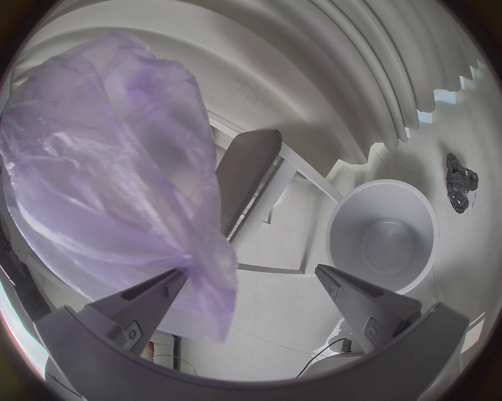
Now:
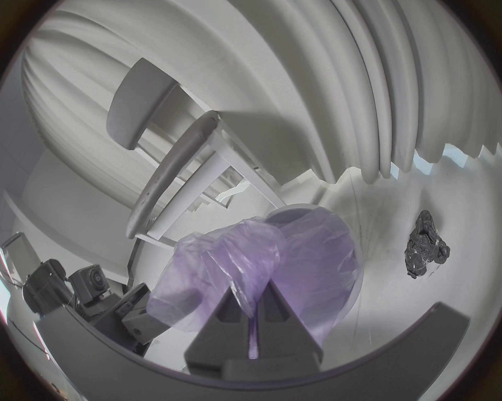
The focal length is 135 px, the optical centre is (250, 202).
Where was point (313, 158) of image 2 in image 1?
[341, 148]
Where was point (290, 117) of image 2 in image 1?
[315, 118]
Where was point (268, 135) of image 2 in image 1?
[299, 141]
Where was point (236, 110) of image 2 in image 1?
[268, 125]
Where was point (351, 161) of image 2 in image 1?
[372, 139]
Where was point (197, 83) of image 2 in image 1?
[228, 109]
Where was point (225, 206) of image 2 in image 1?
[268, 222]
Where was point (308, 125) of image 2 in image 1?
[335, 120]
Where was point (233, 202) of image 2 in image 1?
[274, 216]
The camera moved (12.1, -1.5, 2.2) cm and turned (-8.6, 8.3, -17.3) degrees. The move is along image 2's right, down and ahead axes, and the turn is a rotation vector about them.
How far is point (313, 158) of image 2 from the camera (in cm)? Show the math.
Same point in image 1: (341, 148)
Lens distortion: too large to triangulate
Estimated depth ~ 41.7 cm
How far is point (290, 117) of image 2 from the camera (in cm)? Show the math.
Same point in image 1: (315, 118)
Lens distortion: too large to triangulate
Estimated depth ~ 33.1 cm
